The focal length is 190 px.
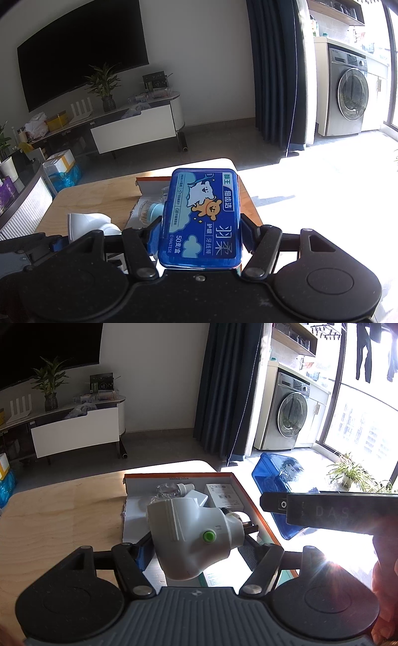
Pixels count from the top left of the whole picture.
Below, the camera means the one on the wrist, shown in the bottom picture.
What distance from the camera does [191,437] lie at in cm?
177.1

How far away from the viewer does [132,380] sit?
126.6cm

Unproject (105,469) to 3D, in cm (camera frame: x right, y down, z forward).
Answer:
(-65.6, -16.5, 116.5)

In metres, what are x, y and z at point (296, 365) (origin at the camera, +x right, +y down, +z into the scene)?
(1.417, -1.877, 1.953)

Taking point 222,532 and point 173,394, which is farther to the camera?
point 173,394

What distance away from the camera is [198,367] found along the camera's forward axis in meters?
1.403

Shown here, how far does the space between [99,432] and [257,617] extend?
4.061 ft

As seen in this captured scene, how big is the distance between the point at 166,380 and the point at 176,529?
1651mm

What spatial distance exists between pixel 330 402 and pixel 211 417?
197.0 cm

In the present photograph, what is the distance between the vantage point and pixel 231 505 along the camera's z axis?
34.1 centimetres

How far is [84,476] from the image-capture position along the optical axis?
3.510 feet

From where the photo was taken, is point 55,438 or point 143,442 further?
point 143,442

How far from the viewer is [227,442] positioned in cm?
136.8

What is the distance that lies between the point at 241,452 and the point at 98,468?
3.528 feet

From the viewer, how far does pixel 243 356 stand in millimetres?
977

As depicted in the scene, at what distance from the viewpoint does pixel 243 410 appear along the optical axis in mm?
1135

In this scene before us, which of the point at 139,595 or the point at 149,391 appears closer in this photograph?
the point at 139,595

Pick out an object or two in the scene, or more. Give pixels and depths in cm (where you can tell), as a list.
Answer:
- blue bin (276,477): 16.2 cm
- small clear bottle (174,489)
- white plug adapter (191,536): 11.2 cm
- white carton (222,493): 36.7 cm
- pale wooden table (62,511): 30.3 cm
- orange-rimmed tray (245,494): 35.3 cm
